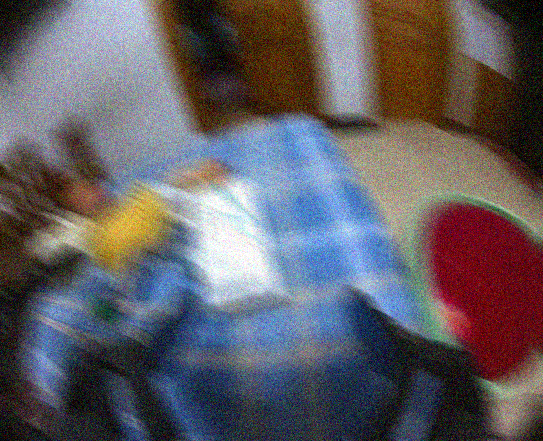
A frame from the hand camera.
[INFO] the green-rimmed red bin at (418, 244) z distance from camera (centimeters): 14.9
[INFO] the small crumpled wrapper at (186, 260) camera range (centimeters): 15.4
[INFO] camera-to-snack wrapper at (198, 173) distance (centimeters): 23.2
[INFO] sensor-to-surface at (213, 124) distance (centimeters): 155.0
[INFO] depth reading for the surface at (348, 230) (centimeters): 15.9
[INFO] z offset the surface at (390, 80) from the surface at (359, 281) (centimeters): 114.8
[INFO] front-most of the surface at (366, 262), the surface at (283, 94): surface at (366, 262)
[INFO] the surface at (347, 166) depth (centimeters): 21.4
